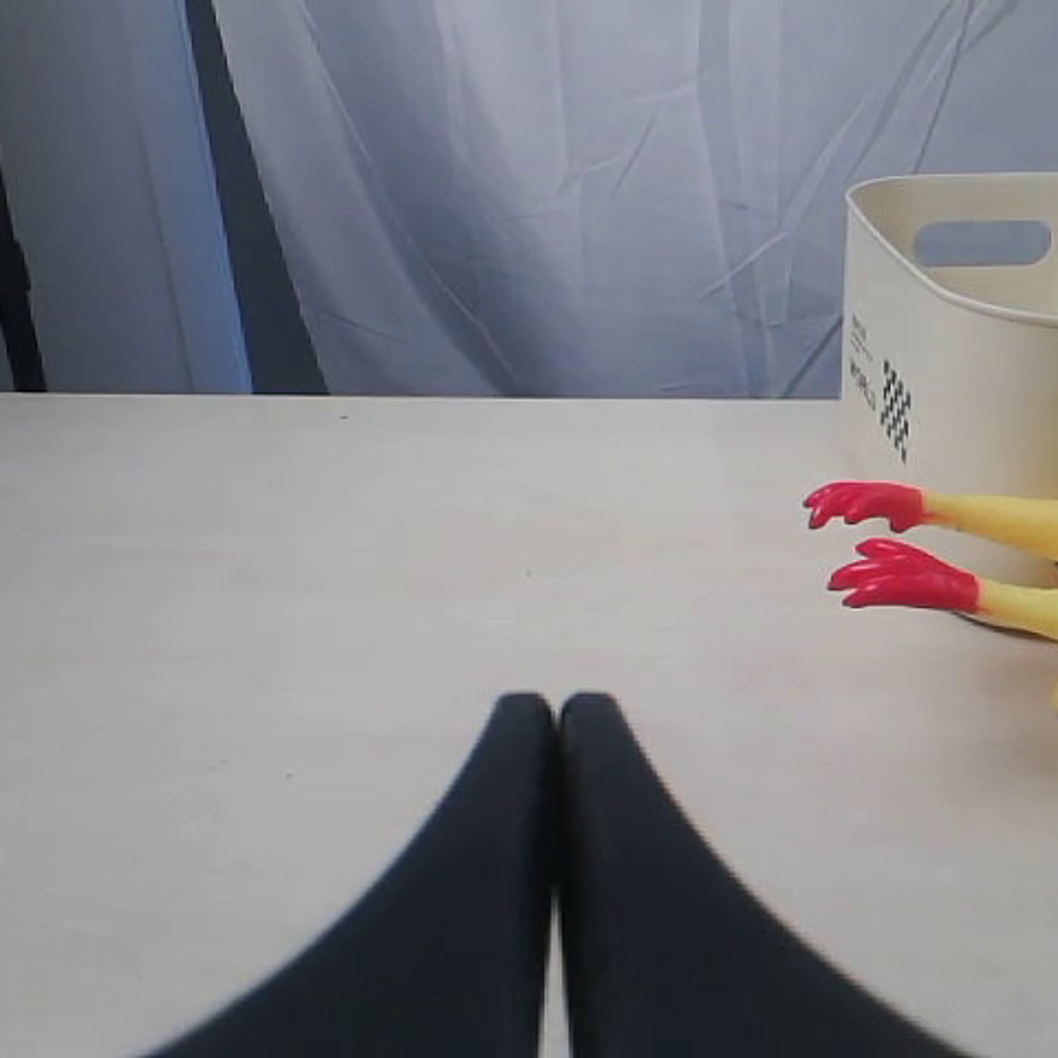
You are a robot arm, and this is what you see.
Assess: is the red feet near <895, 574> too wide for a finger spread of 0.9 cm? Yes.
camera fixed. does the red feet near <895, 574> move left or right to get centred horizontally? left
